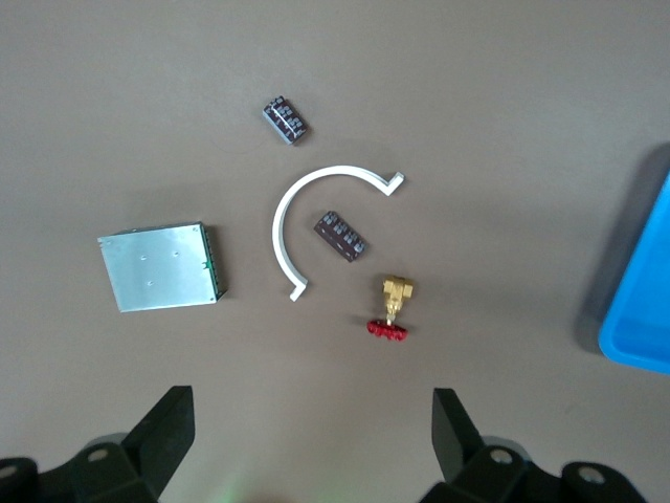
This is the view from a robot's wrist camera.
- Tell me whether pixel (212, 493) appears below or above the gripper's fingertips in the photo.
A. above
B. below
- B
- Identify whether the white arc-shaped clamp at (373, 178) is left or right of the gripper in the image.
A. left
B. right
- B
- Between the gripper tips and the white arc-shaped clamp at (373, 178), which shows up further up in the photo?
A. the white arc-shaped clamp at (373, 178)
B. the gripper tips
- A
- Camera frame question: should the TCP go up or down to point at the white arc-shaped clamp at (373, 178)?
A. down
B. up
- B
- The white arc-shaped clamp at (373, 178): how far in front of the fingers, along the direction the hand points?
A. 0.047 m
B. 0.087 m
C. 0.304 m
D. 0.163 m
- C
